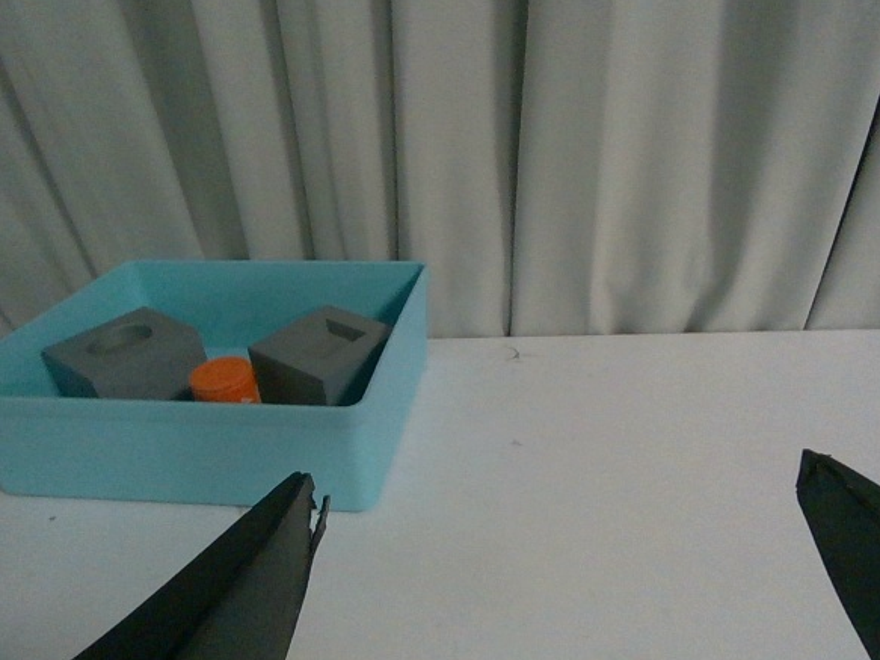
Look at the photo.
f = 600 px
1. How far does the TCP still need to travel forward to reach the level of the blue box at pixel (350,456)? Use cm.
23
2. How far should the hand move laterally to line up with the blue box at pixel (350,456)? Use cm.
10 left
